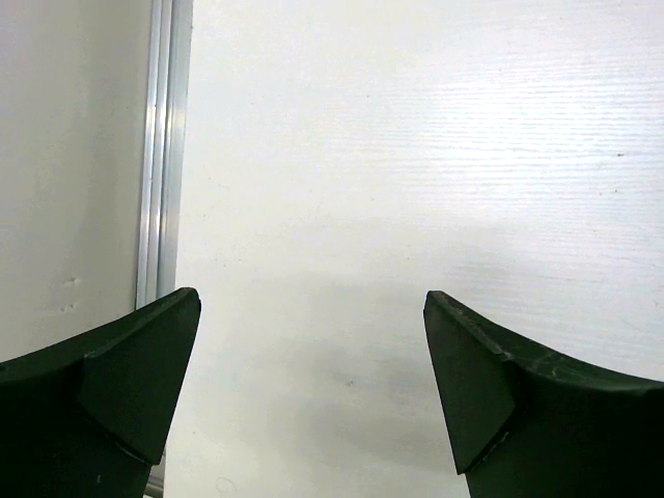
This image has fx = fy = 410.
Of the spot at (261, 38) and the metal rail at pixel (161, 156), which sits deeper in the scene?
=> metal rail at pixel (161, 156)
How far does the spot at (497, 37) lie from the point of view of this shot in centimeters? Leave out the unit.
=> 25.0
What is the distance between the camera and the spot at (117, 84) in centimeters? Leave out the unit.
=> 36.3
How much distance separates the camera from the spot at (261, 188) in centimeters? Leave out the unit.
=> 30.7
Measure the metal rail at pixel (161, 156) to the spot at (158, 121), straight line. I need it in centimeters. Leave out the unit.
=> 3.2
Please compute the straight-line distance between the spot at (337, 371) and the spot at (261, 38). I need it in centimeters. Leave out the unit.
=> 25.3
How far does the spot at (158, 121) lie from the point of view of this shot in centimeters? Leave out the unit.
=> 37.2
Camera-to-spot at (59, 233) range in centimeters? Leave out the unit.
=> 33.0
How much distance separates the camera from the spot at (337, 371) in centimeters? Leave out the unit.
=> 28.9
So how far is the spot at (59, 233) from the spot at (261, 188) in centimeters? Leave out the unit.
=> 17.4
